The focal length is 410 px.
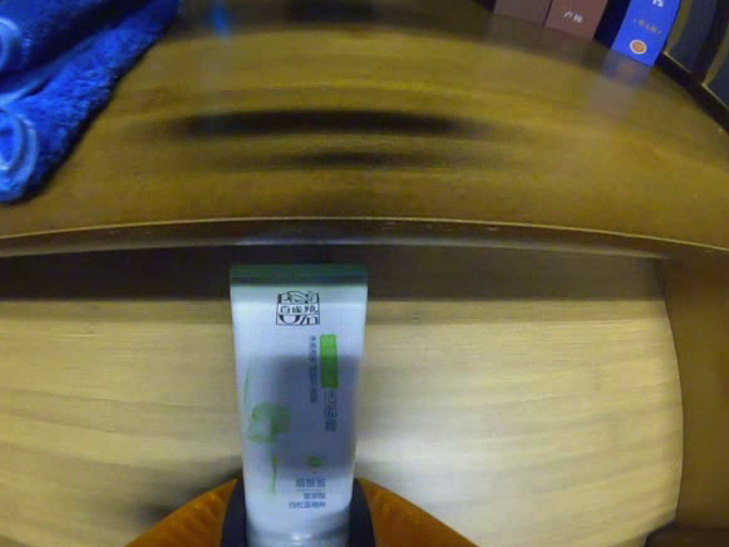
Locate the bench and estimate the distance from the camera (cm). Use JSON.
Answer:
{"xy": [368, 162], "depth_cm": 10.0}

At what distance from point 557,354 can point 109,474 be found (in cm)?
25.8

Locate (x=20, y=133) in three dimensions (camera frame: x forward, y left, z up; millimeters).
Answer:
(76, 90, 49)

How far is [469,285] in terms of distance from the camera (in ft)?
0.746

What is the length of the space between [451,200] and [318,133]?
0.041 m

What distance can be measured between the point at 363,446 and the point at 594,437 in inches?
5.36

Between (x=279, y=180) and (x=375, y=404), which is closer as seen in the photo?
(x=279, y=180)

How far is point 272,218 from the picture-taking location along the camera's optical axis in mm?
89

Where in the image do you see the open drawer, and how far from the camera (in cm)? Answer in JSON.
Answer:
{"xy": [90, 414], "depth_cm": 17.1}

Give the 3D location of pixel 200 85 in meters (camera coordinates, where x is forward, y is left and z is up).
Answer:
(0.117, 0.051, 0.074)

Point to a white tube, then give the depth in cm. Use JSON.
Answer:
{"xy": [297, 400], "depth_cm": 10.2}

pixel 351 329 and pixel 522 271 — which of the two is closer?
pixel 351 329

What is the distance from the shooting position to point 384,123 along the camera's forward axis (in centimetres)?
11.0

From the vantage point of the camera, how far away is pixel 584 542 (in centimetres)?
16.1

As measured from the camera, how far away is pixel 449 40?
0.483 ft

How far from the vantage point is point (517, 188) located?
3.98 inches

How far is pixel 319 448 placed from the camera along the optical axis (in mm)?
103

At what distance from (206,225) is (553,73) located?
0.160 metres

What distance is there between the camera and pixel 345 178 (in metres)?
0.097

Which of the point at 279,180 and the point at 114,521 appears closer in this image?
the point at 279,180
